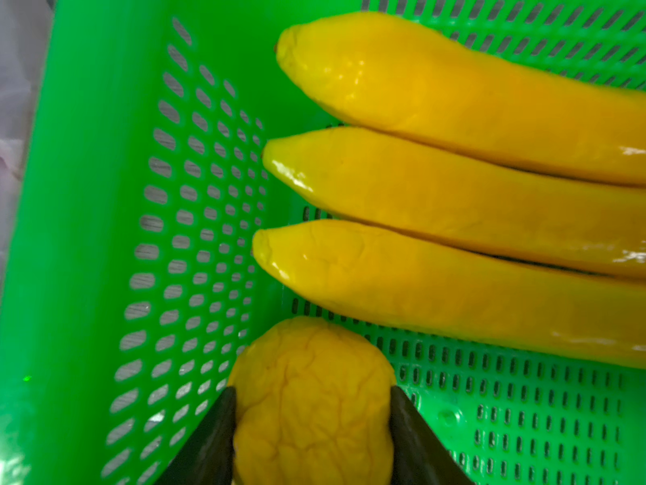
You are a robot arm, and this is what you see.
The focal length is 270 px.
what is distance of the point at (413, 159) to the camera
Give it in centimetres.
Around 9.4 cm
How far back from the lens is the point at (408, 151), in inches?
Around 3.7 in
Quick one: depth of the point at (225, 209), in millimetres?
Around 105 mm
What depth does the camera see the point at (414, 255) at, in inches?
Around 3.8 in
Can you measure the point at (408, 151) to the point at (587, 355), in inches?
Around 3.9 in
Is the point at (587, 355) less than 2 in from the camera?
Nope
